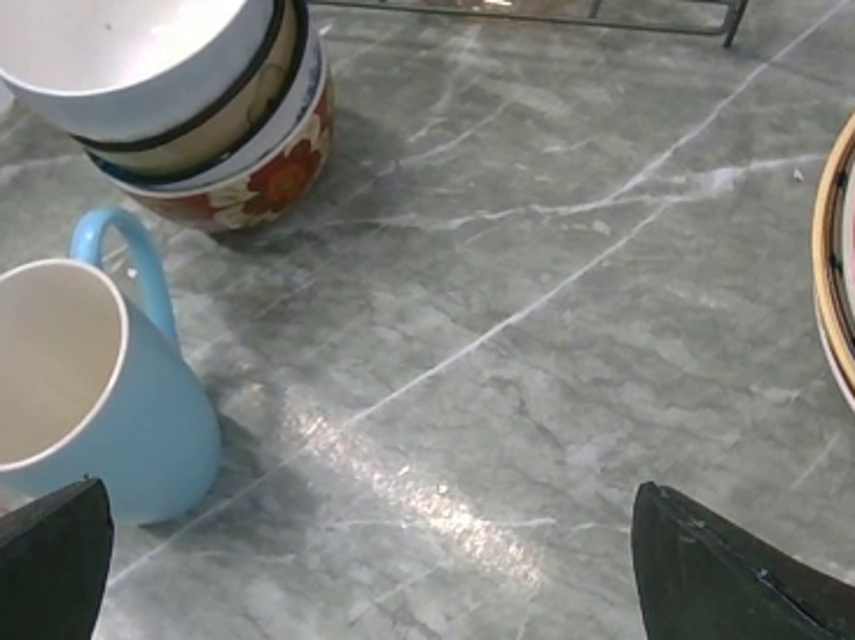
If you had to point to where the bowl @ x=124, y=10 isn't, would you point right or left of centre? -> Right
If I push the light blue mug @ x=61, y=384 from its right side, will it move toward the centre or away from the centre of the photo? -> Away from the centre
